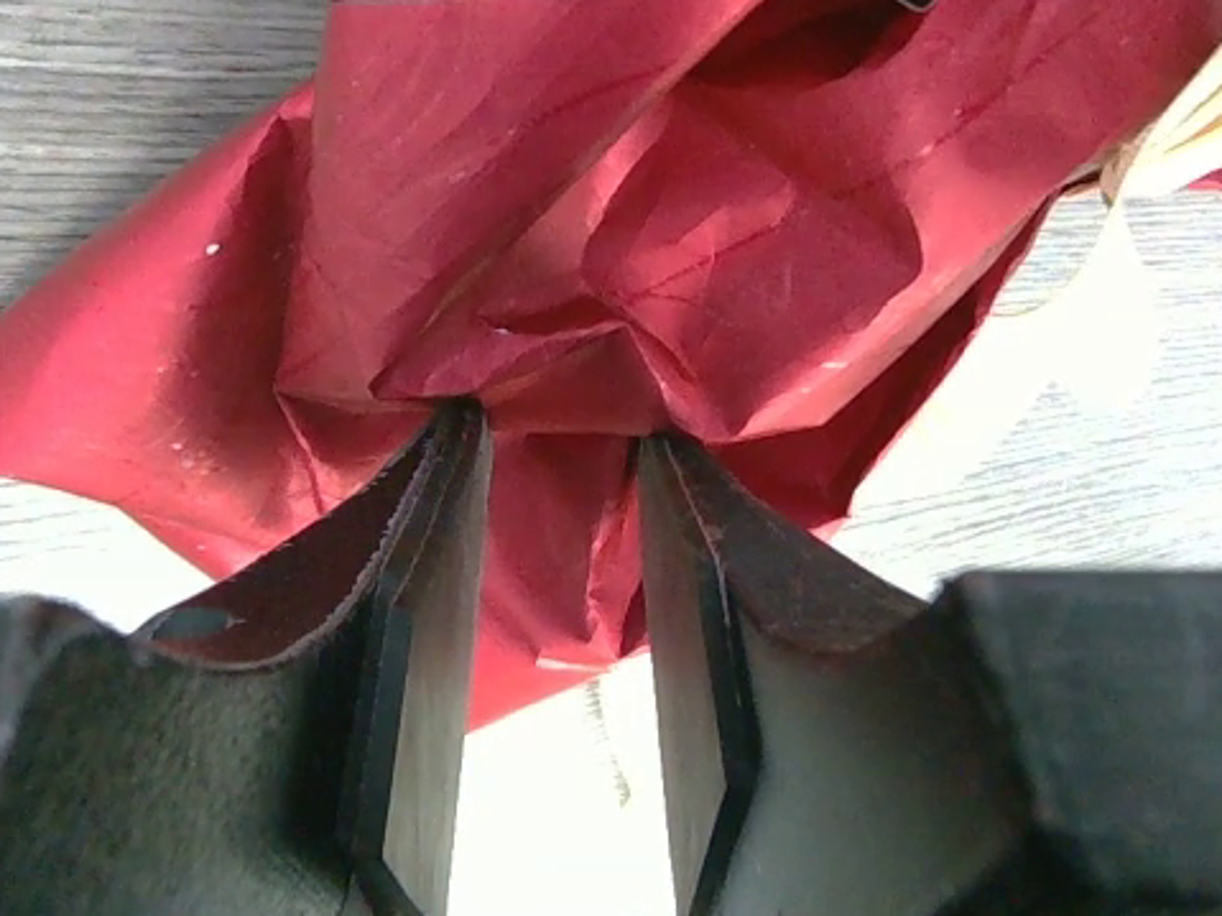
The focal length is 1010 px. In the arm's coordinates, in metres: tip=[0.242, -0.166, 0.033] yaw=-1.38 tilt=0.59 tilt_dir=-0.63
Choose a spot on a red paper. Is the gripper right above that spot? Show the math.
Red paper: pixel (725, 210)
Where the gripper would land: (556, 434)
Gap right in the picture ≈ 0.014 m
Gap up in the picture ≈ 0.040 m
Picture right, in the arm's axes = (cos(yaw), sin(yaw)) = (cos(-1.38), sin(-1.38)) = (0.190, -0.982)
Picture up, in the arm's axes = (-sin(yaw), cos(yaw)) = (0.982, 0.190)
Move = gap right × picture right + gap up × picture up = 0.014 × (0.190, -0.982) + 0.040 × (0.982, 0.190) = (0.042, -0.006) m
Target = tip + move = (0.242, -0.166) + (0.042, -0.006) = (0.284, -0.172) m
Length of the move = √(0.042² + (-0.006)²) = 0.042 m
Lined up (within 0.02 m)? 0.042 ≥ 0.02, so no
